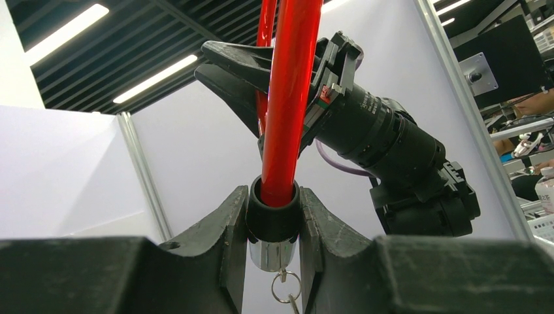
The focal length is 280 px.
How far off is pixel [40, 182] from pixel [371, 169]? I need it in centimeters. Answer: About 80.9 cm.
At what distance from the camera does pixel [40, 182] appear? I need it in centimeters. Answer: About 69.5 cm.
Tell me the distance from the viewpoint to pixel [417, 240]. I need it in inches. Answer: About 1.4 in.
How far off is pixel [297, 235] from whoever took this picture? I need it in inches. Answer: About 4.8 in.
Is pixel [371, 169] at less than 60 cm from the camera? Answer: Yes.
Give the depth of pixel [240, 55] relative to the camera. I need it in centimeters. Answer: About 19.2 cm.
